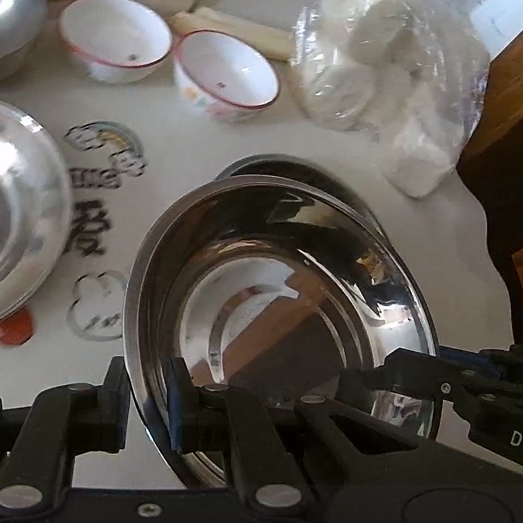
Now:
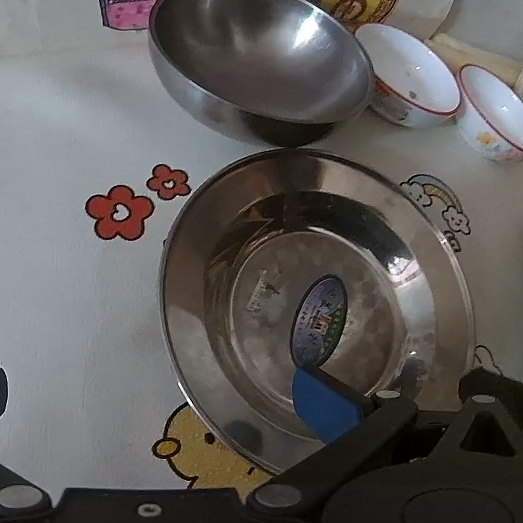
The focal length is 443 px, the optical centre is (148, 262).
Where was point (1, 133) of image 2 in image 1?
out of view
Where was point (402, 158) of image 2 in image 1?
[87, 108]
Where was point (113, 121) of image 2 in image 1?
out of view
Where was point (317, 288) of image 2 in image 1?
out of view
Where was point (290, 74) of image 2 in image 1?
out of view
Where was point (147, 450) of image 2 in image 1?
out of view
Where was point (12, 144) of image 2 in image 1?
out of view
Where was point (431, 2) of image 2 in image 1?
out of view
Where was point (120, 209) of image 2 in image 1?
out of view
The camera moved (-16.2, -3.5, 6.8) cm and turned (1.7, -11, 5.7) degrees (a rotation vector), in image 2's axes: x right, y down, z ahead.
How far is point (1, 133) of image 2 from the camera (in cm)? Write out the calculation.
Same point in image 1: out of view, so can't triangulate
Depth by eye ≈ 23.1 cm
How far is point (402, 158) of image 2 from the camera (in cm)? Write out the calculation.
Same point in image 1: (87, 108)
Lens distortion: too large to triangulate
Depth by eye ≈ 25.2 cm
